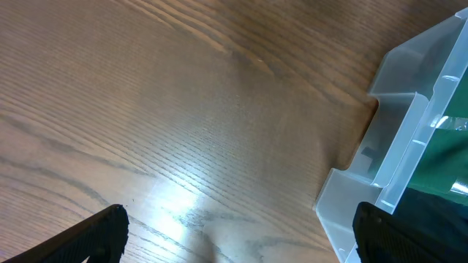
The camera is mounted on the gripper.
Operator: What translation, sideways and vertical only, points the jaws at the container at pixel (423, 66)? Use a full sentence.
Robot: To face the container head-on, the hand should translate 189 millimetres right and 27 millimetres up.
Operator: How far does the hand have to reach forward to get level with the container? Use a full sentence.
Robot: Ignoring sideways offset, the container is ahead of the fingertips along the approach axis by 171 millimetres.
